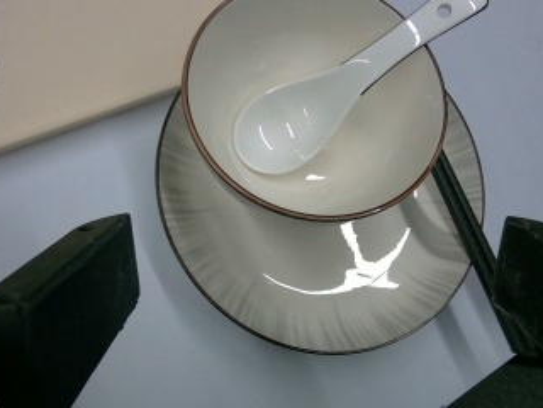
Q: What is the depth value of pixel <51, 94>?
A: ~205 mm.
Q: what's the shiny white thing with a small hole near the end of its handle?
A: a spoon
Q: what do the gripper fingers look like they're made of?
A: dark plastic, by the look of it
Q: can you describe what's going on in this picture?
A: a bowl with a brown rim sits on a grayish plate with a dark edge, and a white spoon rests in the bowl. there's a dark stick-like thing on the right and a flat beige surface in the top left corner. dark gripper fingers show at both sides, over a pale bluish-white surface.
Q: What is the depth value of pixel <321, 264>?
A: ~208 mm.
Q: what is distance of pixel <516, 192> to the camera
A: ~247 mm.
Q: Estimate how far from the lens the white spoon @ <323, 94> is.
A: ~186 mm.
